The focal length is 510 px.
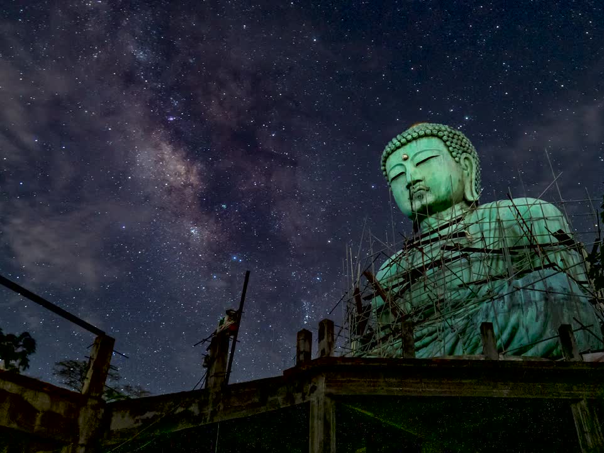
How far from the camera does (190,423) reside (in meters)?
9.07

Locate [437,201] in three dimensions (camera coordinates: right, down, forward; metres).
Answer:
(5.25, -0.96, 19.55)

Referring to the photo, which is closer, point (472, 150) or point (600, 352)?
point (600, 352)

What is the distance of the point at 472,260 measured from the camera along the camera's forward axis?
53.3 ft

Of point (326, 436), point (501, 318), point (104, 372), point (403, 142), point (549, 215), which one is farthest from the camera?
point (403, 142)

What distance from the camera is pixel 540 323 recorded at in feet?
42.0

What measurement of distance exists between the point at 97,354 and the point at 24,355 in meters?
7.14

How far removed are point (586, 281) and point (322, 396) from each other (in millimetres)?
10083

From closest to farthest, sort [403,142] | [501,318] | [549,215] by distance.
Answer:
[501,318], [549,215], [403,142]

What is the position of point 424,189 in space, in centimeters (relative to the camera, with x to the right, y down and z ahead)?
(476, -143, 1966)

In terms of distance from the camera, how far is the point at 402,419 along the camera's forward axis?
1024 cm

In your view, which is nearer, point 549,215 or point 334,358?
point 334,358

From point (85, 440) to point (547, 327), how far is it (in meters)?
10.6

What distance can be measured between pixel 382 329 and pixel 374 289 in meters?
1.44

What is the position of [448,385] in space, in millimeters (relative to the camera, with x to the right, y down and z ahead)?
(2533, 2733, 8703)

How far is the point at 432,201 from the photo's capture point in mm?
19535

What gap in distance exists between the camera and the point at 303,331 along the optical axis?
9483 millimetres

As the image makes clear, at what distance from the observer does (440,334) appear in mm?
14804

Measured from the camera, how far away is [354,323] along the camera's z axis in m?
18.1

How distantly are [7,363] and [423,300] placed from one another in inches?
487

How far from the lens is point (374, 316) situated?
17.8 meters

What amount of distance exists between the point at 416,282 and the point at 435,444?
6.58 m

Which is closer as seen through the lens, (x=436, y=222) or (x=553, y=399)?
(x=553, y=399)
